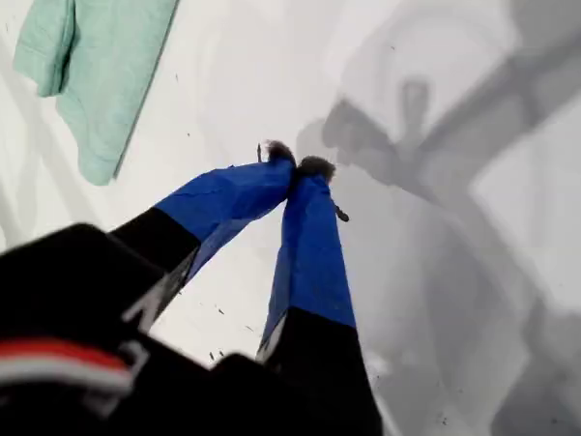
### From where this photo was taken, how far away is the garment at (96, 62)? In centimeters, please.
The garment at (96, 62) sits about 27.5 centimeters away.

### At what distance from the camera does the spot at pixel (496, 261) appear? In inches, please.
Approximately 6.4 inches.

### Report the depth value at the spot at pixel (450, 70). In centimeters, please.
Close to 15.4 centimeters.

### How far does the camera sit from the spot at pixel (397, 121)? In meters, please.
I'd estimate 0.171 meters.

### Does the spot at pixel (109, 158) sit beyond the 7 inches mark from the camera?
yes

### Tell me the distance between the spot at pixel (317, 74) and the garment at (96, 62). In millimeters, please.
The distance is about 154 millimeters.

